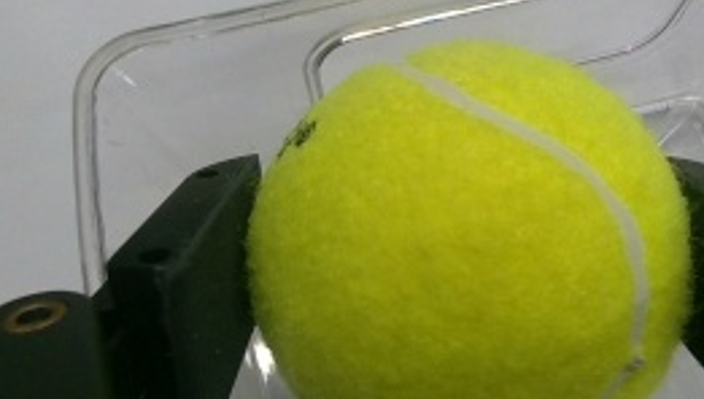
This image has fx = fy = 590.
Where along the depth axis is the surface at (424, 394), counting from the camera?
0.075 m
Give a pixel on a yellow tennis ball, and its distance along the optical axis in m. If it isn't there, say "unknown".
(462, 254), 0.072 m
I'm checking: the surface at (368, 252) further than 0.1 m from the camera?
no
